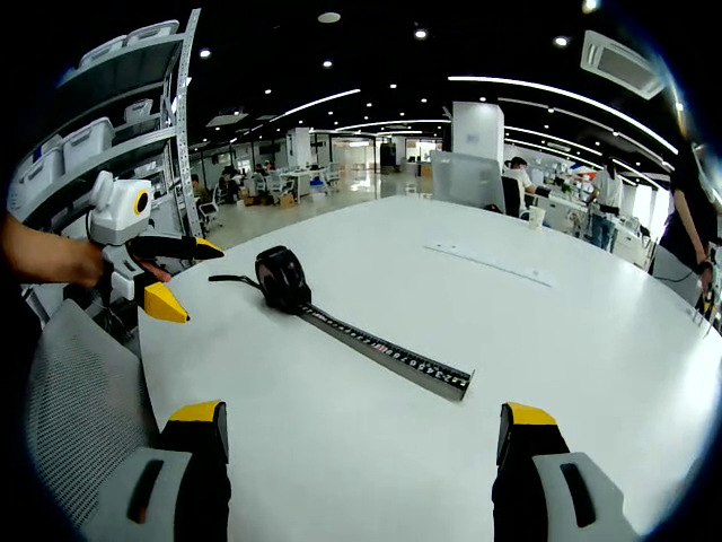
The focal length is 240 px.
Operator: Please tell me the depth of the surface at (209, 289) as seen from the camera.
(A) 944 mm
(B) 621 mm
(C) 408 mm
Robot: C
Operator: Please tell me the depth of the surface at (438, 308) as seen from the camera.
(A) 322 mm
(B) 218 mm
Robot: A
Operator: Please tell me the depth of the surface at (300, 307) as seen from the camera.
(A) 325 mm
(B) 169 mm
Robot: A
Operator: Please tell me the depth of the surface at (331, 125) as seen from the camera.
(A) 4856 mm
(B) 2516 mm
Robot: A
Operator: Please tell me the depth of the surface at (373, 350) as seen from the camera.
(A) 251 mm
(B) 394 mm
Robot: A
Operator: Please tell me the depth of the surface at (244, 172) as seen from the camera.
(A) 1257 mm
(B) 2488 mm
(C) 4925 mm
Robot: C
